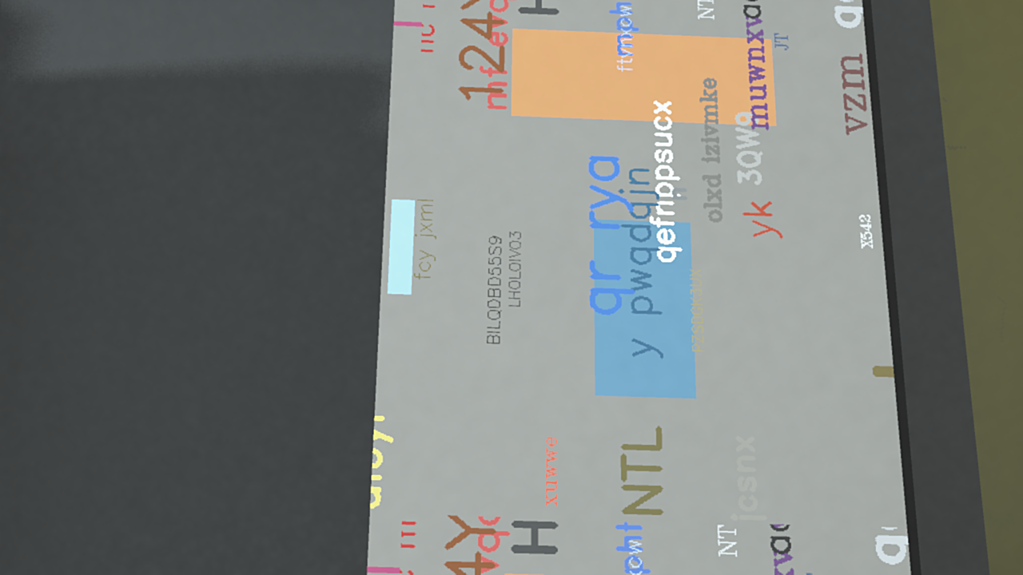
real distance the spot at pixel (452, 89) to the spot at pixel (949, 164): 23.2 cm
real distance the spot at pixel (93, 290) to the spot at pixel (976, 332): 21.0 cm
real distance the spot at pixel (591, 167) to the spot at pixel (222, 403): 19.4 cm
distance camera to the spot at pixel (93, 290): 38.7 cm
